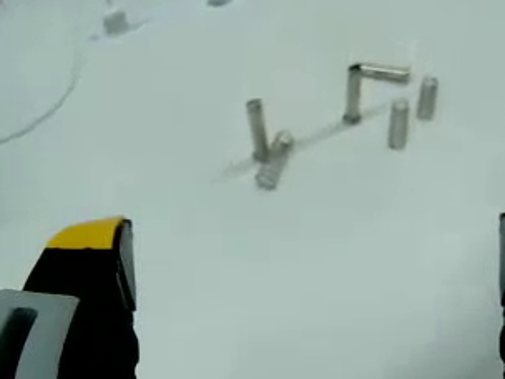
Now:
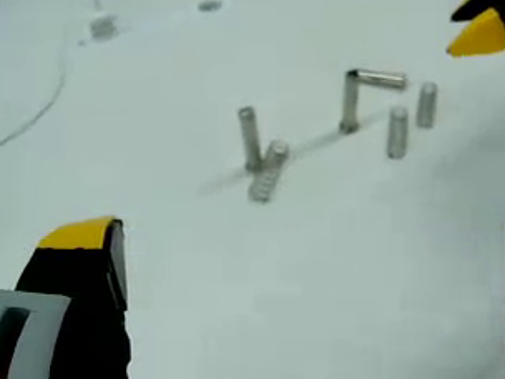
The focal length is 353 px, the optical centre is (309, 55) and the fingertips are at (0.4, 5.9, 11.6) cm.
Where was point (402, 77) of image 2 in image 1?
[404, 71]
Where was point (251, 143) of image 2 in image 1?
[258, 134]
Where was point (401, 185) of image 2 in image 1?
[402, 174]
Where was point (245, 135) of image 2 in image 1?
[252, 126]
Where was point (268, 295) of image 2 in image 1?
[271, 279]
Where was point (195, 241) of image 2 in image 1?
[203, 227]
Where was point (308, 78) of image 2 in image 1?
[313, 71]
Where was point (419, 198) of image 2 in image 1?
[419, 187]
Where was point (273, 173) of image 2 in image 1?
[279, 162]
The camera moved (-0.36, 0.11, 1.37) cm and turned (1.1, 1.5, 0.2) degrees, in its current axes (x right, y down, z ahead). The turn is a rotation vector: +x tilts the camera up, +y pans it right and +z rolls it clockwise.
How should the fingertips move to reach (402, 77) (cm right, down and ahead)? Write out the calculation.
Same point in image 1: (404, 71)
Lens distortion: small
Corrected for the turn = (404, 71) rotated by (-1.1, -1.5, -0.2) degrees = (394, 77)
Parallax in x = 394 - 402 = -8 px, too small to triangulate
Depth ≈ 34.5 cm
Right of the camera ≈ 9.3 cm
Down from the camera ≈ 2.2 cm
Offset = (right, down, depth) - fingertips = (9.3, 2.2, 34.5) - (0.4, 5.9, 11.6) = (8.9, -3.7, 22.9) cm
Between the fingers? no
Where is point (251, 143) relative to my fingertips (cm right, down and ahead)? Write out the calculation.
Same point in image 1: (258, 134)
Lens distortion: small
Corrected for the turn = (258, 134) rotated by (-1.1, -1.5, -0.2) degrees = (249, 142)
Parallax in x = 249 - 251 = -2 px, too small to triangulate
Depth ≈ 24.7 cm
Right of the camera ≈ -4.2 cm
Down from the camera ≈ 6.4 cm
Offset = (right, down, depth) - fingertips = (-4.2, 6.4, 24.7) - (0.4, 5.9, 11.6) = (-4.6, 0.5, 13.1) cm
Between the fingers? no
